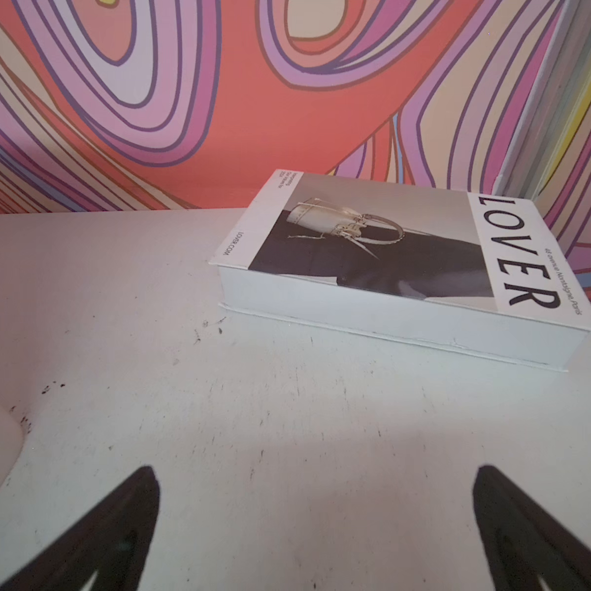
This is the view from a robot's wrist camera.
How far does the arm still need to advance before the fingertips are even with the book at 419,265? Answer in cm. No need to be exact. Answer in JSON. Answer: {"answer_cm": 17}
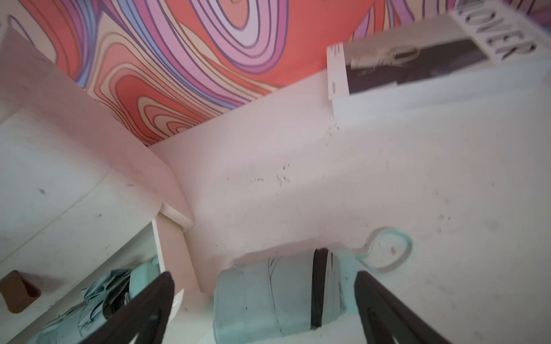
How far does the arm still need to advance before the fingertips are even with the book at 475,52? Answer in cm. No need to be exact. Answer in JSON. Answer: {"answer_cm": 24}
